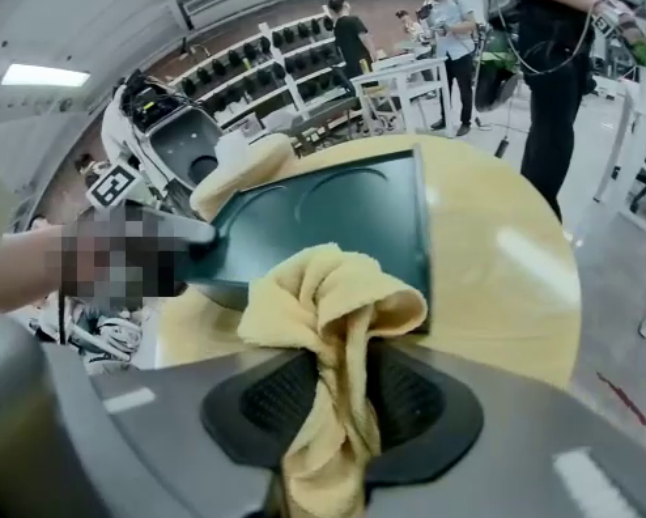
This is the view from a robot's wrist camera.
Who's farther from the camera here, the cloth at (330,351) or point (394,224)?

Point (394,224) is more distant.

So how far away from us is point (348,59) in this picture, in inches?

Maybe 87.9 inches.

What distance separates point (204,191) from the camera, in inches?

Its depth is about 12.4 inches.

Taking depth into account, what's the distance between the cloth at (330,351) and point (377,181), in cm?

Straight line: 14.0 centimetres.

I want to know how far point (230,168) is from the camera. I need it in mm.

Roughly 318 millimetres from the viewpoint.

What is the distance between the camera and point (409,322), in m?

Somewhere near 0.090 metres.

